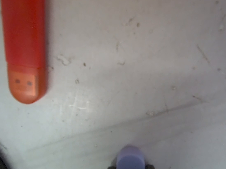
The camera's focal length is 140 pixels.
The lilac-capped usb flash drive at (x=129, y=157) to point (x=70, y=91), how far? about 5.1 centimetres
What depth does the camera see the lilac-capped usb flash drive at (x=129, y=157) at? about 8.0 centimetres
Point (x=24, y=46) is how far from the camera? about 7.4 centimetres
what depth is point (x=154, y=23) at about 7.0 centimetres
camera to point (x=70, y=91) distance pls about 8.5 centimetres
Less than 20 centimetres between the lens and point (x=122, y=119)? yep
